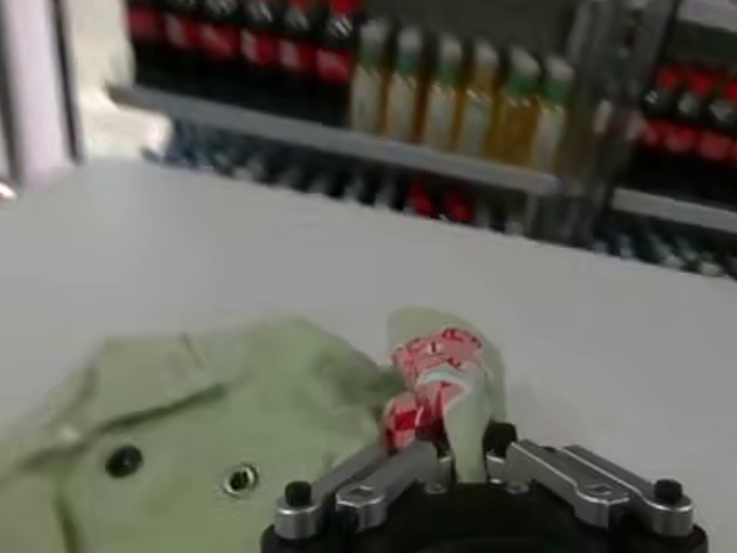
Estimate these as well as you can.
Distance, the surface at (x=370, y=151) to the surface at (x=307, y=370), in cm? 81.9 centimeters
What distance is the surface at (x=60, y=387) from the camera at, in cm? 32.6 centimeters
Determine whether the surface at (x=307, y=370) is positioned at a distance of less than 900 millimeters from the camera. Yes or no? yes
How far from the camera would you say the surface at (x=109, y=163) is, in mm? 604 millimeters
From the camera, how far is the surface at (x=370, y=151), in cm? 111.5 centimeters
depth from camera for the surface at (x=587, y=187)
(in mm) 1012 millimeters
